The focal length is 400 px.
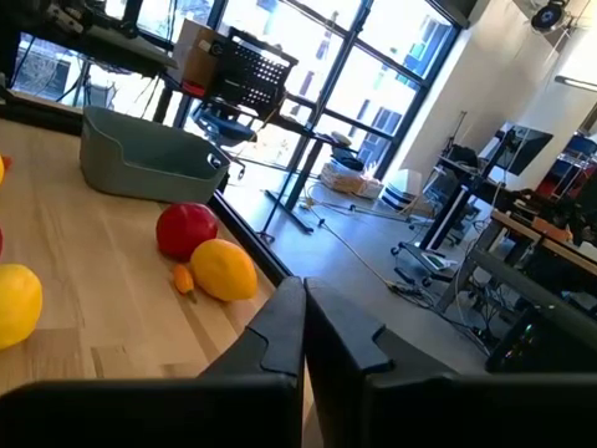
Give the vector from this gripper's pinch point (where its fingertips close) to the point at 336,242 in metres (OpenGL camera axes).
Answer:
(0.325, -0.143, -3.526)

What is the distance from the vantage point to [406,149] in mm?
5419

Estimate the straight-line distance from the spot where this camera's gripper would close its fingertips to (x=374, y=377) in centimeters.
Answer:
5.2

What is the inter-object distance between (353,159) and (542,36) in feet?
9.59

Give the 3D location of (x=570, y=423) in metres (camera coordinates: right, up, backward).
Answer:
(0.024, -0.018, -0.037)

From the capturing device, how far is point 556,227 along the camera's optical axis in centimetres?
282.9

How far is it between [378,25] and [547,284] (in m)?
3.30

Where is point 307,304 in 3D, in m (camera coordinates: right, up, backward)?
(0.002, -0.017, -0.087)

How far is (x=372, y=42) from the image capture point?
4.66m

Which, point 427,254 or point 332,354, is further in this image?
point 427,254

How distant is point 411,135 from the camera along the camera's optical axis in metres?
5.39

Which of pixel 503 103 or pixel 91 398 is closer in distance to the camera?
pixel 91 398

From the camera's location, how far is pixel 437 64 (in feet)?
17.27

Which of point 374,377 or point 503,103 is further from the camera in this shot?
point 503,103

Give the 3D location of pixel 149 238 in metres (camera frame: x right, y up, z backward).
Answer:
(-0.177, -0.017, -0.465)

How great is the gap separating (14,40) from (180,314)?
733mm

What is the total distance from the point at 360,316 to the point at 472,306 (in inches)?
147.74

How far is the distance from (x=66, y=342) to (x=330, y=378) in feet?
0.89

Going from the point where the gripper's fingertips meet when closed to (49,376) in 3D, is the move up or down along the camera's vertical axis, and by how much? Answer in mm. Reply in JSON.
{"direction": "down", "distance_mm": 81}

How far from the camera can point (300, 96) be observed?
14.216 feet

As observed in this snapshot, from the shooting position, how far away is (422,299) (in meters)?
3.27

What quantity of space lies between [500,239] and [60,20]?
3.31m

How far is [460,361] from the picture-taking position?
259.6 cm

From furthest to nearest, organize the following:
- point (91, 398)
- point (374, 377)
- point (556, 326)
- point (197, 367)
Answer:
point (556, 326), point (197, 367), point (374, 377), point (91, 398)

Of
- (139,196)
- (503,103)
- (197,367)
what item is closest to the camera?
(197,367)

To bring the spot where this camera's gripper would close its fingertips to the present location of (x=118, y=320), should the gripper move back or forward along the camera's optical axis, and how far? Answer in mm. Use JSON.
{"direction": "forward", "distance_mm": 214}

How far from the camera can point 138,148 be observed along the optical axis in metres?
0.63
